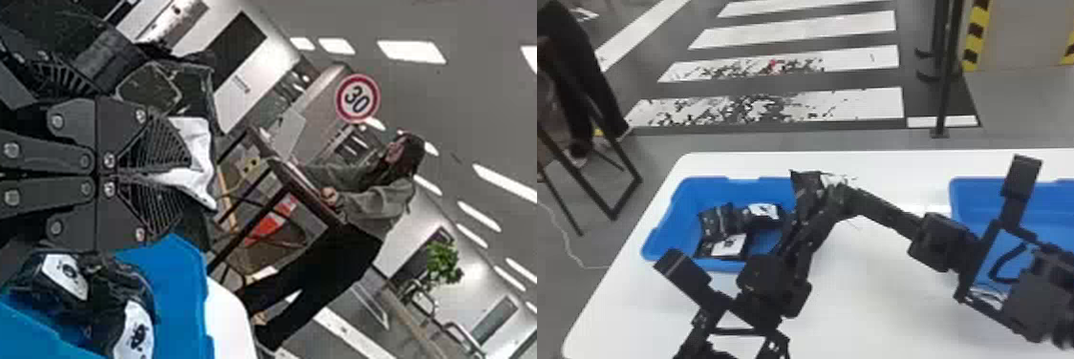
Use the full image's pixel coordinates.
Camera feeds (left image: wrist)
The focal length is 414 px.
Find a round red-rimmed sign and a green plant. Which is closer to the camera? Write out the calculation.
Round red-rimmed sign: pixel (358, 100), depth ≈ 404.9 cm
Green plant: pixel (444, 263), depth ≈ 662.1 cm
Comparison: 404.9 < 662.1
Closer: round red-rimmed sign
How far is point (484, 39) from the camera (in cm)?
322.6
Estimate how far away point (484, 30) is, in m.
3.141
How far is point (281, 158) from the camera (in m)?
2.106
